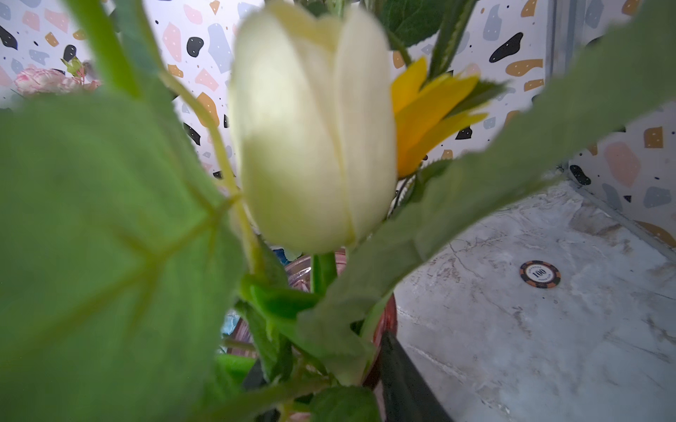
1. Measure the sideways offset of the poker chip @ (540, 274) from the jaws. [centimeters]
Something like 26.4 centimeters right.
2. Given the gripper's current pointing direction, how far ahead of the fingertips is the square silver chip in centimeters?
I'd need a view that shows the square silver chip, and this one doesn't.
